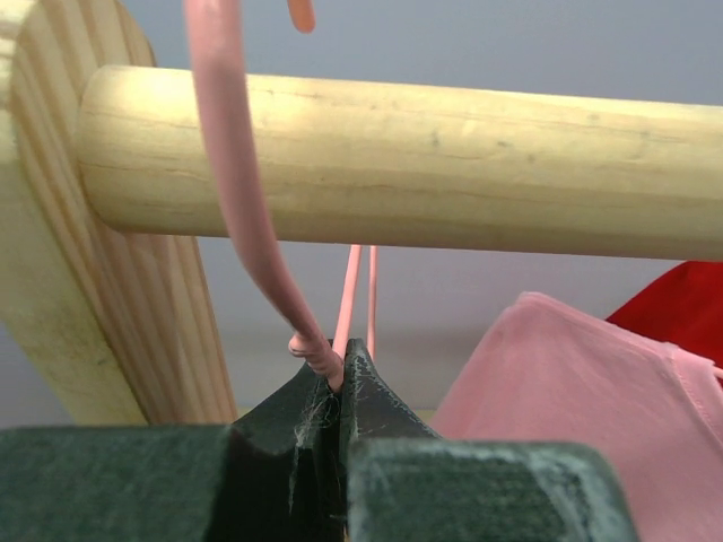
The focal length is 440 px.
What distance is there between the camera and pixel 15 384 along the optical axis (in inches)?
19.01

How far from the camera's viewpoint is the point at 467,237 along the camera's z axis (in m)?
0.073

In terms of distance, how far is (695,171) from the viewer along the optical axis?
0.226 ft

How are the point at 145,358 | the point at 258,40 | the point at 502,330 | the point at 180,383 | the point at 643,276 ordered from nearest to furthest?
the point at 145,358, the point at 180,383, the point at 502,330, the point at 258,40, the point at 643,276

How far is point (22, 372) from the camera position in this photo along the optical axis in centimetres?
49.3

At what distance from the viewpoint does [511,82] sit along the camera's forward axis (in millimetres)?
380

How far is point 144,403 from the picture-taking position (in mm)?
92

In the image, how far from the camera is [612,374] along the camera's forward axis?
0.839 feet

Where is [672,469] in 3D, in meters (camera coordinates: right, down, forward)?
(0.163, 0.104, 0.231)

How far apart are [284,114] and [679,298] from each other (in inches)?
15.05

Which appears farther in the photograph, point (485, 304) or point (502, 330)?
point (485, 304)

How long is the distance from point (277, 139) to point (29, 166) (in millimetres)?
33

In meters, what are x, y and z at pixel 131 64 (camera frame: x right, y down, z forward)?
(-0.041, -0.037, 0.076)

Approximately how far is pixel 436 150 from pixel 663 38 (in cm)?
41.3

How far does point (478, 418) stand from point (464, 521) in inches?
14.02

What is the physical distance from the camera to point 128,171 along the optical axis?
2.56 inches

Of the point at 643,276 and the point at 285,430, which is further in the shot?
the point at 643,276
